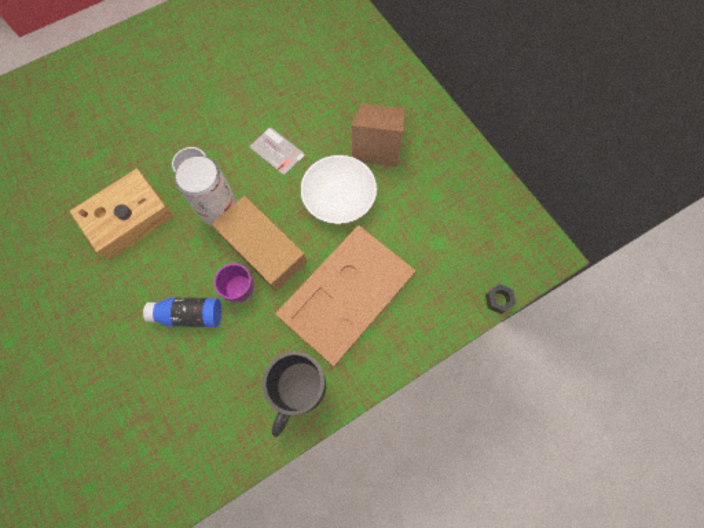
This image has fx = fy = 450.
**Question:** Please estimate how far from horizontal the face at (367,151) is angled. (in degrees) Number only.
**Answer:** 90

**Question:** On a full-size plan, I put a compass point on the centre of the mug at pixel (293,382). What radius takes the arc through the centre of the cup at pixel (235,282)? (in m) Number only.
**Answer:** 0.182

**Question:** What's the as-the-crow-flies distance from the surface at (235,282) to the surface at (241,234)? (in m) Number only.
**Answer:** 0.079

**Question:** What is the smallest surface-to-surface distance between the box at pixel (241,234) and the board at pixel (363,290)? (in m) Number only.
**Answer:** 0.024

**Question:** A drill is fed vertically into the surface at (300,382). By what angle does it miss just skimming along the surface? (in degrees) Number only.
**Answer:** 90

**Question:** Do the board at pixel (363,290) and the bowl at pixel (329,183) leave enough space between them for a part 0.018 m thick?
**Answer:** no

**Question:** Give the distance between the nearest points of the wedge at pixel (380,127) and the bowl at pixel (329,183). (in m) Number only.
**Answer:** 0.012

